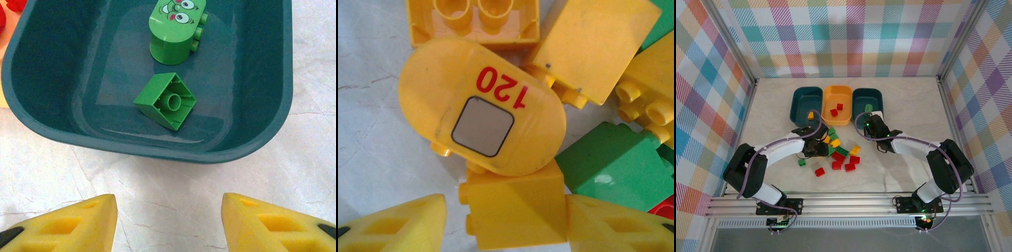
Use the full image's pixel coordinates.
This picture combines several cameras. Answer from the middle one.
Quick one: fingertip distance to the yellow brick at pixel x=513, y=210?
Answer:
0.013 m.
